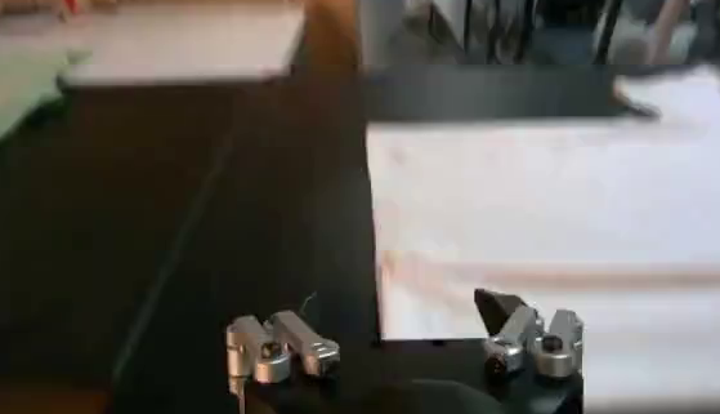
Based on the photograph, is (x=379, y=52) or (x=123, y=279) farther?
(x=379, y=52)

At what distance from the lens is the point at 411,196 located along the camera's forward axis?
0.418 meters

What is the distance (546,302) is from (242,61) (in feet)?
2.130

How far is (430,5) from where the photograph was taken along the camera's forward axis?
3.403 meters

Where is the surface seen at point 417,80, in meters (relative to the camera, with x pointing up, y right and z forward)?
(0.193, 0.089, 0.645)

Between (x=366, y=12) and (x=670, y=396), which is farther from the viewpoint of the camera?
(x=366, y=12)

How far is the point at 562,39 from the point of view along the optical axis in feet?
10.830

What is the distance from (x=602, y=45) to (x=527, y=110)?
2.291 metres

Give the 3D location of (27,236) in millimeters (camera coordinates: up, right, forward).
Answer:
(-27, -307, 406)

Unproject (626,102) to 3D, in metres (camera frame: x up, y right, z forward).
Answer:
(0.141, 0.360, 0.554)

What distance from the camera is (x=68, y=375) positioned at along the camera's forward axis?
290mm

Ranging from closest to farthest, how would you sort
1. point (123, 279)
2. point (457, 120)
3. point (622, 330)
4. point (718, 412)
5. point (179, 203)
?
point (718, 412)
point (622, 330)
point (123, 279)
point (179, 203)
point (457, 120)

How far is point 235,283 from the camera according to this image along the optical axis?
346mm

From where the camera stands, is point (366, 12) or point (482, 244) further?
point (366, 12)

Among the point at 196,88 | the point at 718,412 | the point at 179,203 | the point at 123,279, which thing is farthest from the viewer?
the point at 196,88

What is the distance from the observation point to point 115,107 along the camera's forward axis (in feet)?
2.040

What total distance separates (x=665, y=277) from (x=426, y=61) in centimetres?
293.2

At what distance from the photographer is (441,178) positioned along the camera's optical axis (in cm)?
43.8

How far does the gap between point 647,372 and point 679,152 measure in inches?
11.72

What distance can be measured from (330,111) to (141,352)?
37.7cm

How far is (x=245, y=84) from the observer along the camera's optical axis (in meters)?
0.664

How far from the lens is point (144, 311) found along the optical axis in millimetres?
329

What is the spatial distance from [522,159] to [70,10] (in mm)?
1192
